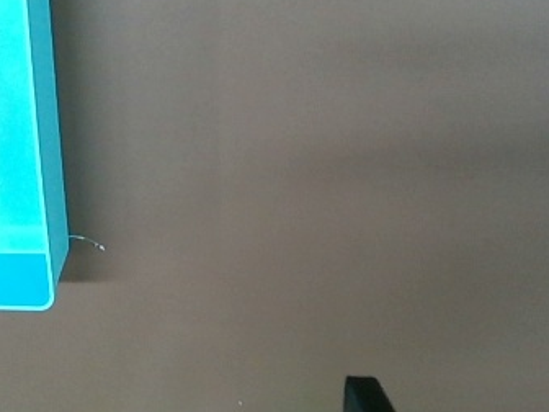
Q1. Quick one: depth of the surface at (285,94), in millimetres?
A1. 619 mm

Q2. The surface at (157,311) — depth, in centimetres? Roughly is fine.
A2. 69 cm

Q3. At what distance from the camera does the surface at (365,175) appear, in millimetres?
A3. 655 mm

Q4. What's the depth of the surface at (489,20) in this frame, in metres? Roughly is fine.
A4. 0.61 m

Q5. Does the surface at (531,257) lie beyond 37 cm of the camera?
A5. yes

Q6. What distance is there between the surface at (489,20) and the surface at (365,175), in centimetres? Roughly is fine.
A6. 19 cm

